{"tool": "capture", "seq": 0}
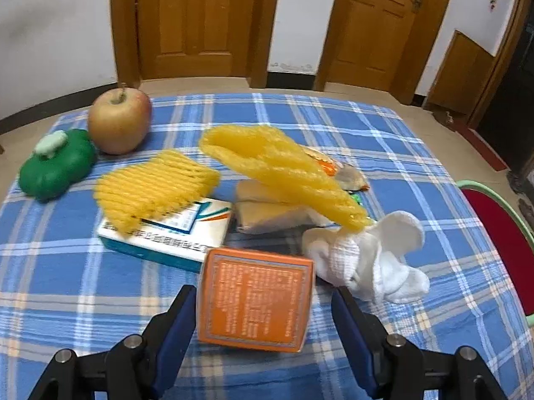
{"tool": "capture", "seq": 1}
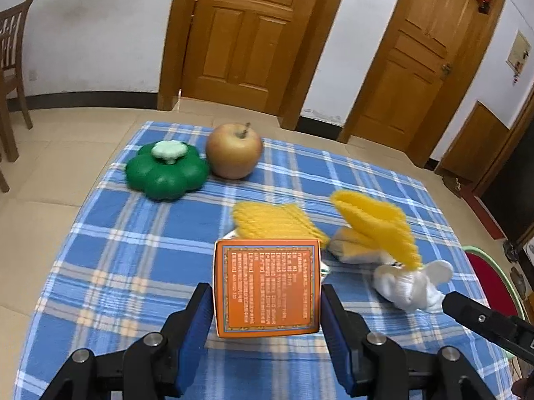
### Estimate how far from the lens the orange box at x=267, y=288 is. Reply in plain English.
Looks like 4.2 in.

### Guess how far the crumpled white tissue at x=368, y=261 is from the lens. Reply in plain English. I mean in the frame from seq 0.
Approximately 4.9 in.

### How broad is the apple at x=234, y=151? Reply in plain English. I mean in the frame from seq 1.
Around 2.6 in, I'd say.

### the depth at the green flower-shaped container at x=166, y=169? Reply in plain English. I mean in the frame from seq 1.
Its depth is about 10.0 in.

